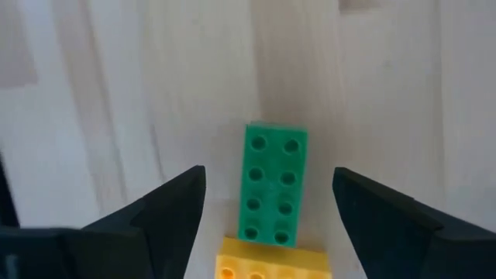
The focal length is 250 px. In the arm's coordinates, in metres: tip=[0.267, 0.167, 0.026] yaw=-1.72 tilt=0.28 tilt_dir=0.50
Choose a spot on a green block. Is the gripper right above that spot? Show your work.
Green block: at (271, 182)
Spot straight below the gripper: (273, 170)
Gap right in the picture ≈ -0.001 m
Gap up in the picture ≈ -0.007 m
Picture right, in the arm's axes = (cos(yaw), sin(yaw)) = (cos(-1.72), sin(-1.72)) = (-0.149, -0.989)
Picture up, in the arm's axes = (-sin(yaw), cos(yaw)) = (0.989, -0.149)
Move = gap right · picture right + gap up · picture up = -0.001 · (-0.149, -0.989) + (-0.007) · (0.989, -0.149) = (-0.007, 0.002) m
Target = tip + move = (0.267, 0.167) + (-0.007, 0.002) = (0.260, 0.169) m
Length of the move = √((-0.007)² + 0.002²) = 0.007 m
Lined up (within 0.02 m)? 0.007 < 0.02, so yes
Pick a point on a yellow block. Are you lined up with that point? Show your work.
Yellow block: at (271, 260)
Spot straight below the gripper: (273, 170)
Gap right in the picture ≈ 0.000 m
Gap up in the picture ≈ -0.053 m
Picture right, in the arm's axes = (cos(yaw), sin(yaw)) = (cos(-1.72), sin(-1.72)) = (-0.149, -0.989)
Picture up, in the arm's axes = (-sin(yaw), cos(yaw)) = (0.989, -0.149)
Move = gap right · picture right + gap up · picture up = 0.000 · (-0.149, -0.989) + (-0.053) · (0.989, -0.149) = (-0.052, 0.008) m
Target = tip + move = (0.267, 0.167) + (-0.052, 0.008) = (0.215, 0.175) m
Length of the move = √((-0.052)² + 0.008²) = 0.053 m
Lined up (within 0.02 m)? 0.053 ≥ 0.02, so no
